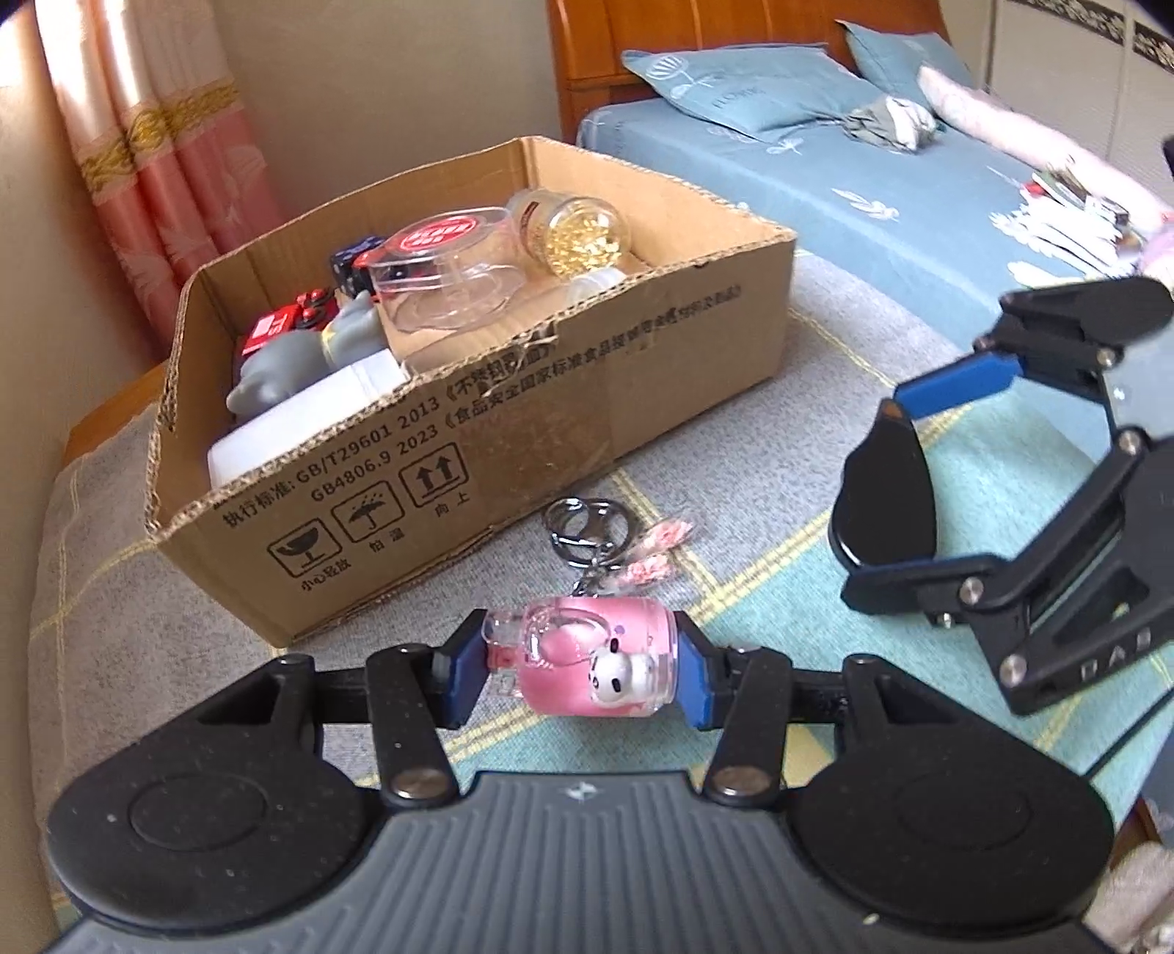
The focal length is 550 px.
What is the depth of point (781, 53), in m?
1.012
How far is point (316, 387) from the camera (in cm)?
18.6
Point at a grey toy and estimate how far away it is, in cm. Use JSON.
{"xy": [299, 356], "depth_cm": 20.0}
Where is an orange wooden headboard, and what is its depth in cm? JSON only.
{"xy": [588, 31], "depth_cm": 90.3}
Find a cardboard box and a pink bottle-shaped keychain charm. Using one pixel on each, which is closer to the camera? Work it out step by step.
Cardboard box: at (393, 492), depth ≈ 16.3 cm
Pink bottle-shaped keychain charm: at (577, 654), depth ≈ 12.9 cm
Comparison: 12.9 < 16.3
Answer: pink bottle-shaped keychain charm
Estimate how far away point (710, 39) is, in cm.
100.6
